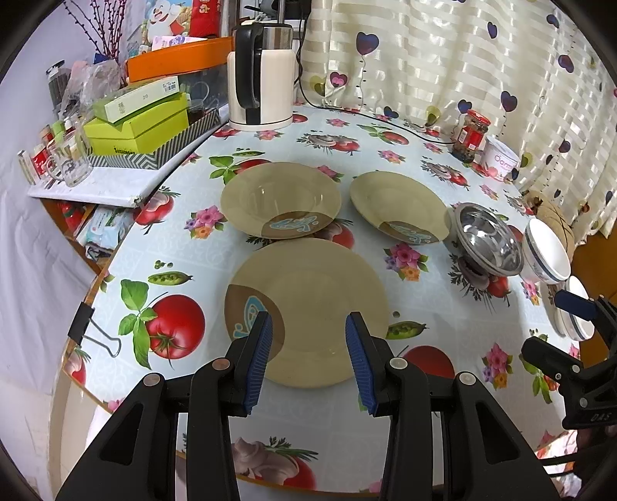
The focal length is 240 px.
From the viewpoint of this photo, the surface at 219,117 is 18 inches away.
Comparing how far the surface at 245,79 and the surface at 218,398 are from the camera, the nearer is the surface at 218,398.
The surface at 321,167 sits 14 inches from the camera.
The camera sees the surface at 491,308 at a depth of 9 inches.
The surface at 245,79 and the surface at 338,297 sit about 14 inches from each other.
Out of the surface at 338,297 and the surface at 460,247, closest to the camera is the surface at 338,297.
